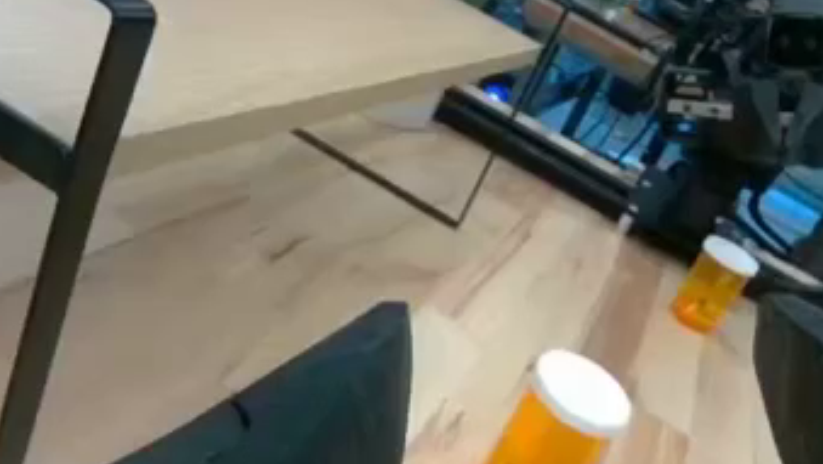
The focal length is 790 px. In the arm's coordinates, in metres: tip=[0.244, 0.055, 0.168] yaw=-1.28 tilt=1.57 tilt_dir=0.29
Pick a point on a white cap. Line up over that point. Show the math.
White cap: pixel (581, 392)
Where the gripper would land: below the image
Gap right in the image ≈ 0.076 m
Gap up in the image ≈ 0.184 m
Image right, in the arm's axes = (cos(yaw), sin(yaw)) = (cos(-1.28), sin(-1.28)) = (0.287, -0.958)
Image up, in the arm's axes = (-sin(yaw), cos(yaw)) = (0.958, 0.287)
Move = gap right × image right + gap up × image up = 0.076 × (0.287, -0.958) + 0.184 × (0.958, 0.287) = (0.198, -0.020) m
Target = tip + move = (0.244, 0.055) + (0.198, -0.020) = (0.442, 0.035) m
Length of the move = √(0.198² + (-0.020)²) = 0.199 m
Lined up already (within 0.02 m)? 0.199 ≥ 0.02, so no
